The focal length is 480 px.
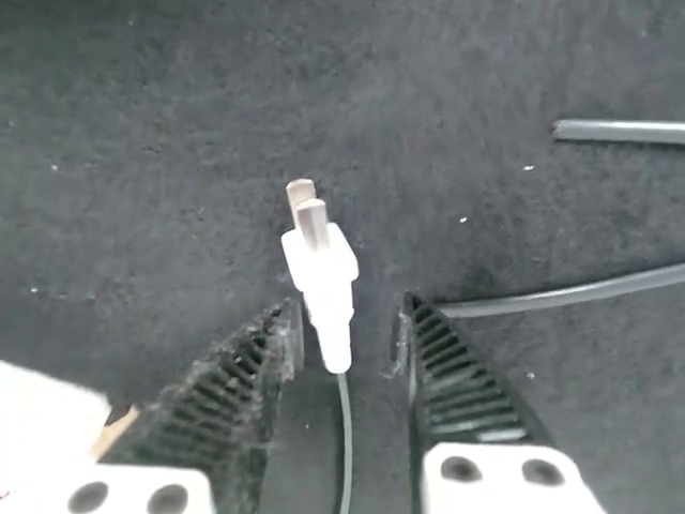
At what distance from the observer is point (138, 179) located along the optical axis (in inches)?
4.48

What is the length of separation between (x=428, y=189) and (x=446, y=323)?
33mm

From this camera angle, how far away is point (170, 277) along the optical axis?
0.125m

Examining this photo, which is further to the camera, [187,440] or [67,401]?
[67,401]

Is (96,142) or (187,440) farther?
(96,142)

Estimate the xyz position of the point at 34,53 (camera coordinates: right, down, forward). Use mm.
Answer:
(-63, -41, 101)

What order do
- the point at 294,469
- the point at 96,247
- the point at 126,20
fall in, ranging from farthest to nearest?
the point at 294,469
the point at 96,247
the point at 126,20

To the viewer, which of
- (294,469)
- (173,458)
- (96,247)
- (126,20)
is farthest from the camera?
(294,469)

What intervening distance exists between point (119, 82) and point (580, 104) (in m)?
0.104

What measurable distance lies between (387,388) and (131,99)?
0.337ft

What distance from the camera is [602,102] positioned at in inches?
4.47

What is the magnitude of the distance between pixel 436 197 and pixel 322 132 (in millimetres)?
32

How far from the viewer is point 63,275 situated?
0.403 feet

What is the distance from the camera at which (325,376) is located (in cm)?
14.2

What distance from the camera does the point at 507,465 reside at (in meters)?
0.075

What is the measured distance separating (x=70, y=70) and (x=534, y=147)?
0.106 m

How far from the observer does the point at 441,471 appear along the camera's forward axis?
0.243 feet

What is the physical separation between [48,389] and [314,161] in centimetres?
9.8

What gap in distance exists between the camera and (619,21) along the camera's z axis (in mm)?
106

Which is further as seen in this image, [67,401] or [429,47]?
[67,401]

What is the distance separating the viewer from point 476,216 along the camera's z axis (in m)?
0.124

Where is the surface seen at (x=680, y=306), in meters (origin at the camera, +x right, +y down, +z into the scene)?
(0.098, 0.016, 0.139)

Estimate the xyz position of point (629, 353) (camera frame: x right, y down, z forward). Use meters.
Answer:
(0.087, 0.031, 0.145)
